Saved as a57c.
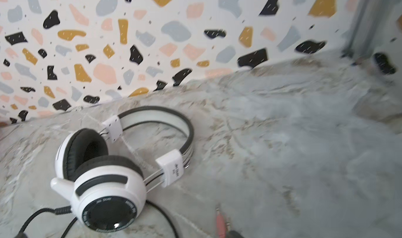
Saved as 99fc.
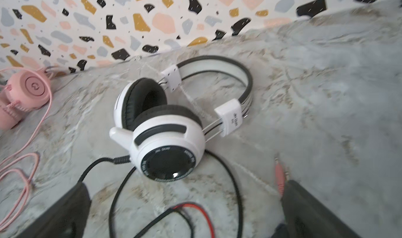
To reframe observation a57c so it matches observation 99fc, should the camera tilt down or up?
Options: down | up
down
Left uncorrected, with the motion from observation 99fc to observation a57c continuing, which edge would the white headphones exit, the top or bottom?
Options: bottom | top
bottom
